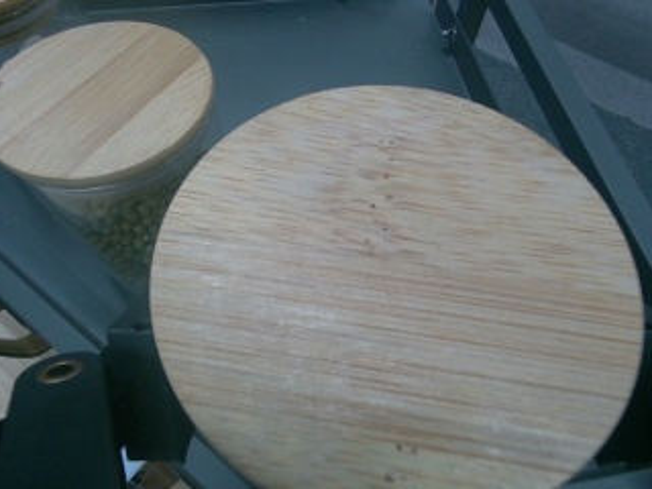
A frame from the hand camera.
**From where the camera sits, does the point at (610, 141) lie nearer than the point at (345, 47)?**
Yes

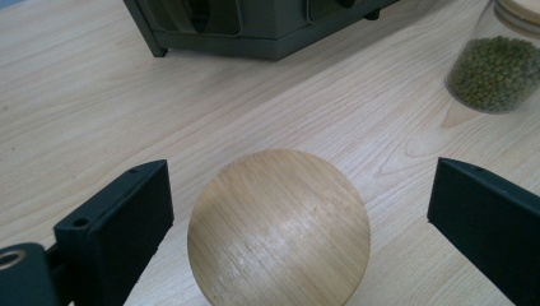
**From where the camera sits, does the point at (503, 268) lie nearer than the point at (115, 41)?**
Yes

